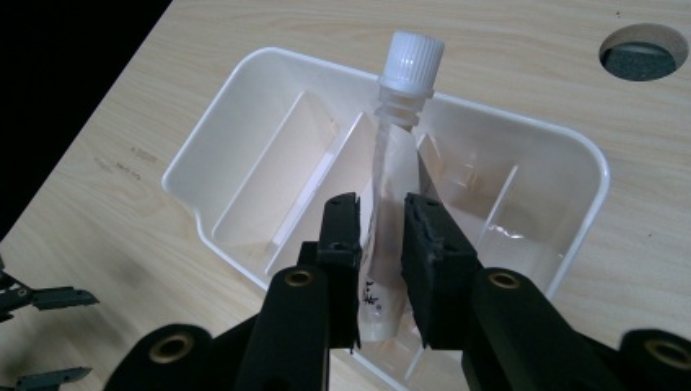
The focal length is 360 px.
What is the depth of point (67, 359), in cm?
33.8
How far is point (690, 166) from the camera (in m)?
0.212
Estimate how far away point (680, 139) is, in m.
0.219
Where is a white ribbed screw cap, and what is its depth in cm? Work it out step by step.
Pixel: (416, 51)
Edges: (404, 91), (422, 34)
Size in pixels = sqrt((422 - 404)^2 + (91 - 34)^2) = 60 px
Physical size ≈ 1.5 cm
Depth = focal length * physical size / size in pixels = 360 * 1.5 / 60 = 9.0 cm
